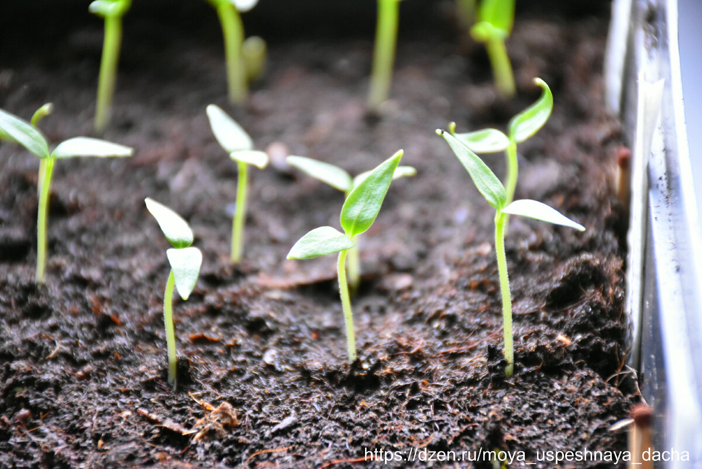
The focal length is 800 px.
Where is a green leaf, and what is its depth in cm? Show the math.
Pixel: (368, 198)
Edges: (346, 235), (401, 150)
Size in the image = sqrt((401 - 346)^2 + (235 - 150)^2) = 101 px
Actual size: about 1.8 cm
Distance = focal length * actual size / size in the image = 800 * 1.8 / 101 = 14.3 cm
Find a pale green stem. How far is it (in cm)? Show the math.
Pixel: (505, 291)
Edges: (498, 212), (510, 375)
Size in the image = sqrt((510 - 498)^2 + (375 - 212)^2) = 163 px
Actual size: about 3.0 cm
Distance = focal length * actual size / size in the image = 800 * 3.0 / 163 = 14.7 cm
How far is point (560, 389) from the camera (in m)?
0.148
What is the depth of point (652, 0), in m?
0.179
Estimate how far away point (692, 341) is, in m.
0.126
